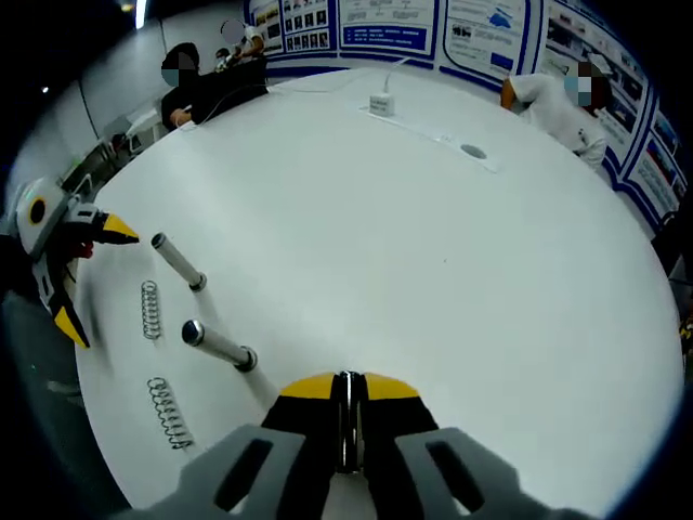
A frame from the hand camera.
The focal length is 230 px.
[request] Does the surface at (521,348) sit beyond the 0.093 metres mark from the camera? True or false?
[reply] true
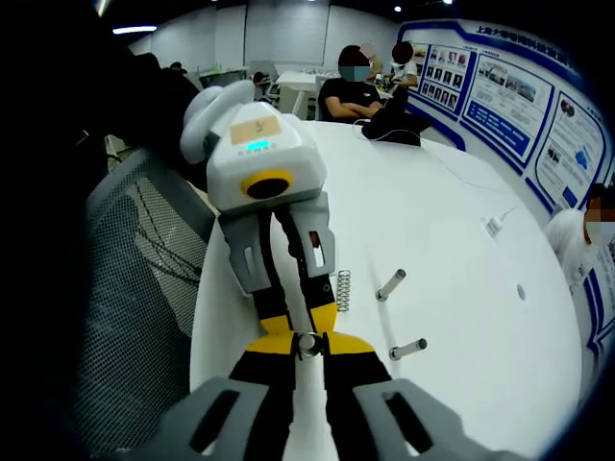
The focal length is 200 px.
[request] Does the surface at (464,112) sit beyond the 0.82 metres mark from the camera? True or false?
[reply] true
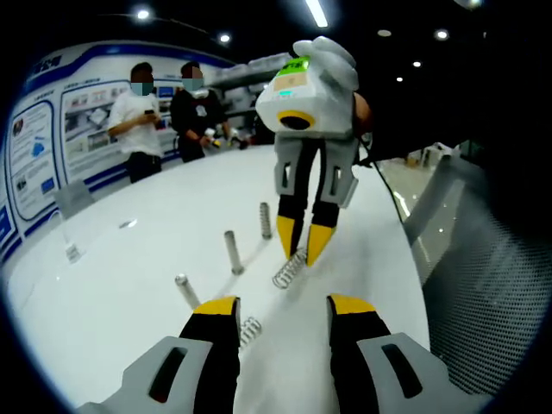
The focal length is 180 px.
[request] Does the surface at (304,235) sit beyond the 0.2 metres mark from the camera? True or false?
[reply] true
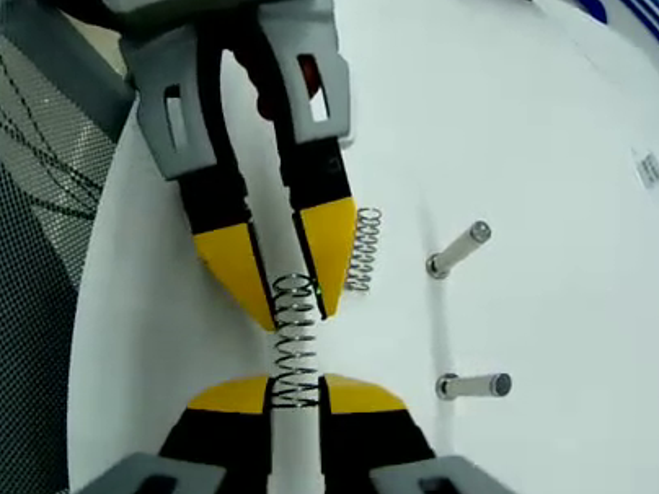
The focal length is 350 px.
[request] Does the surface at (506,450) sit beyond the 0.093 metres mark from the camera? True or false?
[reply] true
